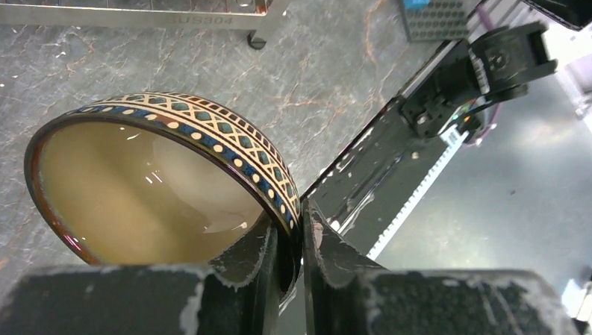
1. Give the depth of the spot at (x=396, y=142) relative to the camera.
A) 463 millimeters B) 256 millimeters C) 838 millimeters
A
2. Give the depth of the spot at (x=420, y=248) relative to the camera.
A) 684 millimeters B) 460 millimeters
B
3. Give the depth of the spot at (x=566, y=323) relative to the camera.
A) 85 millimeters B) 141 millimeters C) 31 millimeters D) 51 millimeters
C
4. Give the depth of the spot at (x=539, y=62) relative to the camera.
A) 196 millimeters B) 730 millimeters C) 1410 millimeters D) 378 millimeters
D
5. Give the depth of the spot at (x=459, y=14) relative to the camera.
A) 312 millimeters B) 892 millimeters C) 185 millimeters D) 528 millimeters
D
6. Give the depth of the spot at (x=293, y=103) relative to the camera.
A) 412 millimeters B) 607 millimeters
A
